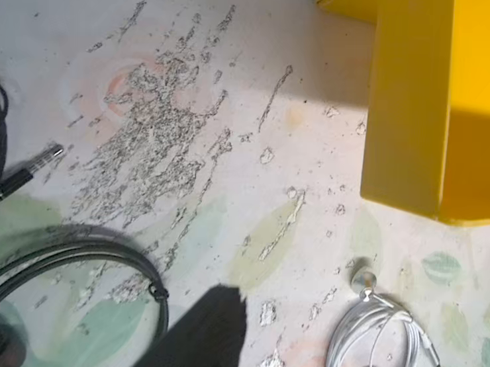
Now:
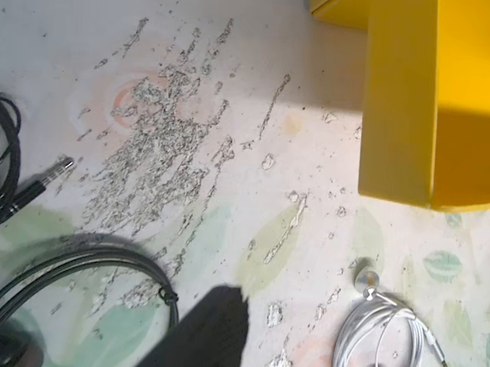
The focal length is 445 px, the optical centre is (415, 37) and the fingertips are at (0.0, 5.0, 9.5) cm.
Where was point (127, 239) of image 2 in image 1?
[117, 232]
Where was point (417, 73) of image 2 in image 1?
[428, 72]
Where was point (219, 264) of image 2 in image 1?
[213, 260]
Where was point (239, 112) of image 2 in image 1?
[238, 102]
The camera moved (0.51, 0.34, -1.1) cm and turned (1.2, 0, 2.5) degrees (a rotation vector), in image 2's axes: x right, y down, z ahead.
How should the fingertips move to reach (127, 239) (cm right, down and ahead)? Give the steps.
Match in image 1: (117, 232)
Lens distortion: small, but non-square pixels can throw off triangulation
Depth by eye ≈ 21.8 cm
Right of the camera ≈ -14.1 cm
Down from the camera ≈ 9.2 cm
Offset = (right, down, depth) - fingertips = (-14.1, 9.2, 21.8) - (0.0, 5.0, 9.5) = (-14.1, 4.2, 12.3) cm
Is that point where the fingertips would close? no
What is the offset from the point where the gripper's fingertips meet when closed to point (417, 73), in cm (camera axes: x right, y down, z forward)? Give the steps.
Match in image 1: (428, 72)
Lens distortion: small
Corrected for the turn = (428, 72) rotated by (-1.2, 0, -2.5) degrees = (430, 81)
Disparity in x = 430 - 417 = 13 px
Pixels from centre = 430 - 415 = 15 px
Depth = (focal length * move right - pixels from centre * move ahead) / disparity = (445 * 0.51 - 15 * (-1.1)) / 13 = (226.95 - (-16.5)) / 13 = 243.45 / 13 = 18.7 cm
Right of the camera = (x - centre x) * depth / focal length = (417 - 415) * 18.7 / 445 = 0.1 cm
Down from the camera = (y - centre y) * depth / focal length = (73 - 37) * 18.7 / 445 = 1.5 cm
Offset = (right, down, depth) - fingertips = (0.1, 1.5, 18.7) - (0.0, 5.0, 9.5) = (0.1, -3.5, 9.2) cm
Is that point where the fingertips would close? no
